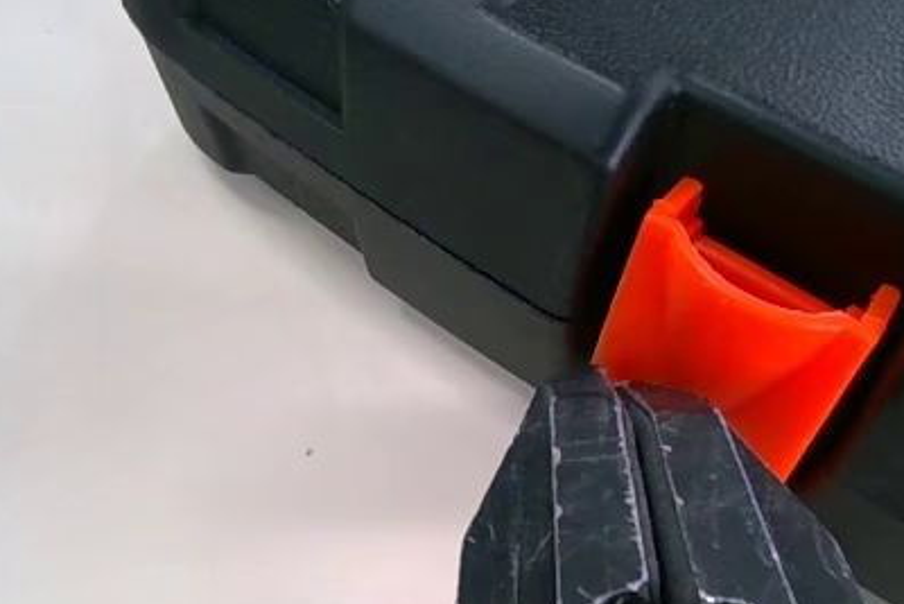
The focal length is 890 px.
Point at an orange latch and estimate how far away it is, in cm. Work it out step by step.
Position in the image: (737, 338)
Edge pixels: (628, 261), (848, 390)
Size in the image = √((848 - 628)² + (390 - 261)²) = 255 px
True size ≈ 2.6 cm
Distance from the camera = focal length · true size / size in the image = 890 · 2.6 / 255 = 9.1 cm
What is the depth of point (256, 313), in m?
0.152
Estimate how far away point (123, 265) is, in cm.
15.4
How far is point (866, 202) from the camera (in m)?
0.089
